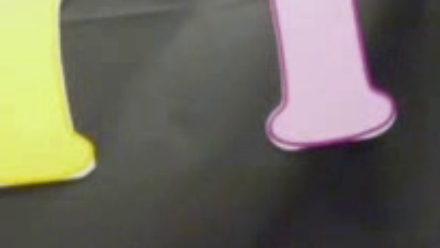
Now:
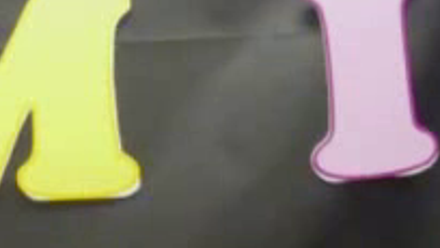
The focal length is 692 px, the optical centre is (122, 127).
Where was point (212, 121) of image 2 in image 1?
[163, 96]
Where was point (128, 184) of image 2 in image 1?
[82, 165]
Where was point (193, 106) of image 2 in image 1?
[142, 82]
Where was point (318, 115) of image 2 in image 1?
[270, 84]
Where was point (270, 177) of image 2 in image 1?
[226, 150]
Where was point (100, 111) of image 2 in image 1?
[48, 92]
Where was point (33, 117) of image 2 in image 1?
out of view
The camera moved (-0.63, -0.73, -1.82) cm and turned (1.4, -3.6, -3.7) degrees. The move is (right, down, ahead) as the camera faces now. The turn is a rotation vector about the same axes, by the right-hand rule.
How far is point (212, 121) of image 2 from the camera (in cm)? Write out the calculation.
Match in image 1: (163, 96)
Lens distortion: small
With the camera's turn undone = (163, 96) rotated by (-1.4, 3.6, 3.7) degrees = (208, 117)
Disparity in x = 208 - 212 = -4 px, too small to triangulate
Depth ≈ 84.4 cm
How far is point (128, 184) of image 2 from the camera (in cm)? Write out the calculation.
Match in image 1: (82, 165)
Lens distortion: too large to triangulate
Depth ≈ 85.0 cm
